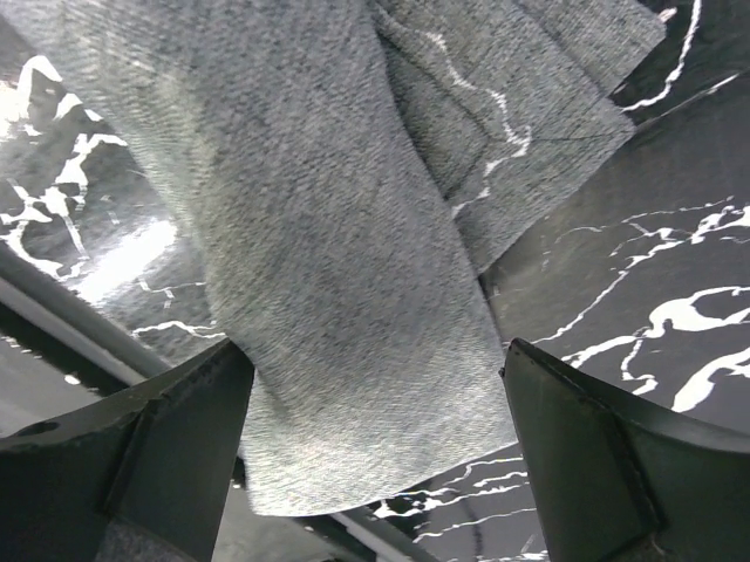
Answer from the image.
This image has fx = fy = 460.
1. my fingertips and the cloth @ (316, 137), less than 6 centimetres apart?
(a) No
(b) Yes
a
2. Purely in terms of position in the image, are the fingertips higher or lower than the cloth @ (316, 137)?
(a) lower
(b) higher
a
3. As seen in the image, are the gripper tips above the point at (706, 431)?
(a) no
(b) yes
b
